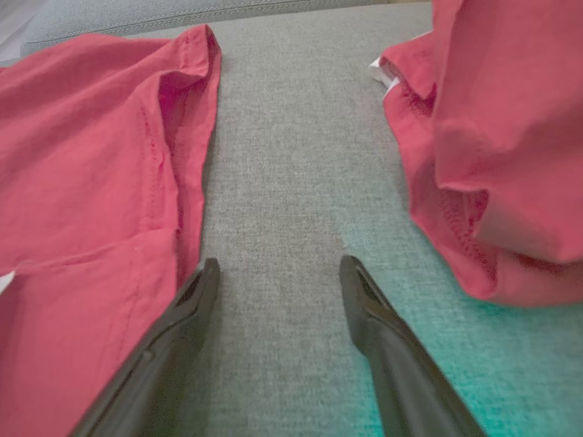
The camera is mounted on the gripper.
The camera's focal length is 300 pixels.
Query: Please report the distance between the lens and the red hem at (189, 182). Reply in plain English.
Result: About 12 cm.
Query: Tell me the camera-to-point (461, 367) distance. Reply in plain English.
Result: Estimated at 8 cm.
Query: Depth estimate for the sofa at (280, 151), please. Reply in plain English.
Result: Roughly 13 cm.
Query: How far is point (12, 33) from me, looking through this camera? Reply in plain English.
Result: About 146 cm from the camera.
